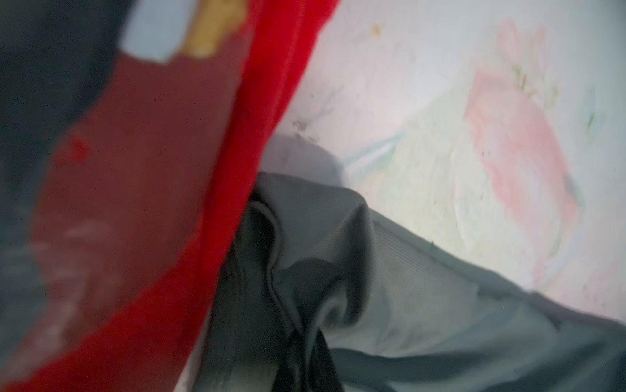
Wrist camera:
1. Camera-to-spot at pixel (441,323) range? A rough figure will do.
0.14 m
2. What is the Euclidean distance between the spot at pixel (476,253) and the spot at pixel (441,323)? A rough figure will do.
0.05 m
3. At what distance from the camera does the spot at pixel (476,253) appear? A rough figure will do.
0.15 m
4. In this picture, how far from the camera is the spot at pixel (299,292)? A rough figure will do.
0.10 m
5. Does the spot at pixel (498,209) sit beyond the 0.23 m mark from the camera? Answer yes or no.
no
